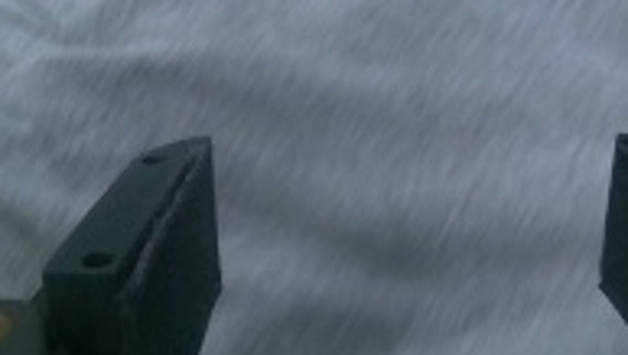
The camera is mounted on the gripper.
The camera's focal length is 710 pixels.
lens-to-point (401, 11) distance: 17.2 centimetres.
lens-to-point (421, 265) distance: 15.2 centimetres.
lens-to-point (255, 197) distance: 15.9 centimetres.
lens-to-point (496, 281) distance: 14.8 centimetres.
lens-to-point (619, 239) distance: 9.6 centimetres.
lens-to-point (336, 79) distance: 16.2 centimetres.
